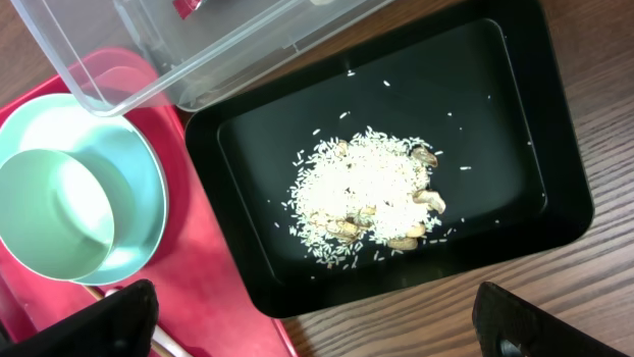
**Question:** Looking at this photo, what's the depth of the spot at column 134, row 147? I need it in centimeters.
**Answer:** That's 30.5 cm.

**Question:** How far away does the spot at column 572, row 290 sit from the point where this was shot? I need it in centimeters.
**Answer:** 28.2 cm, roughly.

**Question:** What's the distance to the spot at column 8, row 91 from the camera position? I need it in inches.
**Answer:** 12.6 in from the camera.

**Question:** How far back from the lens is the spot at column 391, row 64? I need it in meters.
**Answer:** The spot at column 391, row 64 sits about 0.265 m away.

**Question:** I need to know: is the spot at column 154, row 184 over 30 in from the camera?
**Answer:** no

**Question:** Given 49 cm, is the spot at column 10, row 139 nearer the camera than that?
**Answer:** yes

